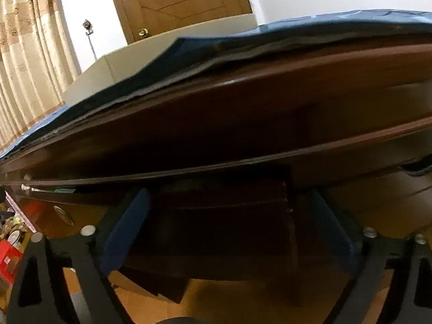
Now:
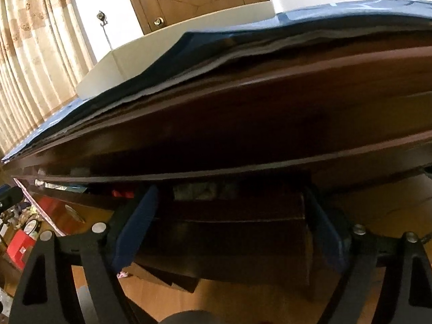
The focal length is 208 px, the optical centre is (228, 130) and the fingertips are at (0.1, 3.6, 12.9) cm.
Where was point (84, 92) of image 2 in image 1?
[72, 98]
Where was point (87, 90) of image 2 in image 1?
[76, 96]
